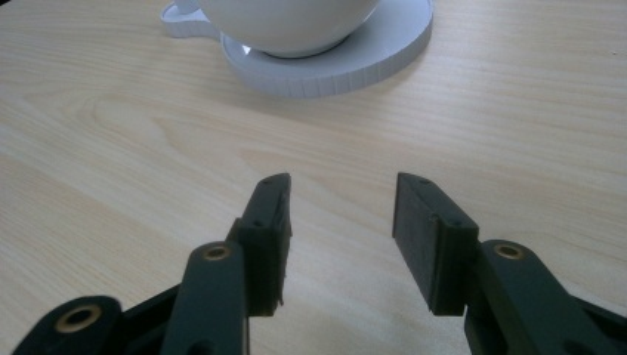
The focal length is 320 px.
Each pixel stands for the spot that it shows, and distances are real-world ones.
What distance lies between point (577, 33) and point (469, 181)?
0.462ft

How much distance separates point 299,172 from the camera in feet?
0.594

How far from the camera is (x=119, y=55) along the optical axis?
302 millimetres

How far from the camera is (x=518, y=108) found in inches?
6.98

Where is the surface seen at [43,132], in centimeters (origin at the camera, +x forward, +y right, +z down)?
(25.1, -21.2, -3.5)

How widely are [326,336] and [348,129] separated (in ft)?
0.373

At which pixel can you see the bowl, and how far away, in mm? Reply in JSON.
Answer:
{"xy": [296, 22], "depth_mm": 179}

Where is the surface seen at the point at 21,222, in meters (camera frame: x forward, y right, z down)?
(0.198, -0.181, 0.028)

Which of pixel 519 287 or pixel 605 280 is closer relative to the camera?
pixel 519 287

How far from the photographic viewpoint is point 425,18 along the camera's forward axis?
0.734 feet

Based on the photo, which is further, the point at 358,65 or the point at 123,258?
the point at 358,65

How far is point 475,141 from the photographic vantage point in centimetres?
17.0

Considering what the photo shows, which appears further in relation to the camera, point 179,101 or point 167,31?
point 167,31

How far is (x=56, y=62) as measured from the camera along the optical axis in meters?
0.316

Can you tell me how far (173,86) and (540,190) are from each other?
254mm

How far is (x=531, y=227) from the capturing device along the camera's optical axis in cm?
13.9

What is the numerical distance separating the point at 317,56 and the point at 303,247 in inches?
5.20

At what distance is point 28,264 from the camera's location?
0.586 feet
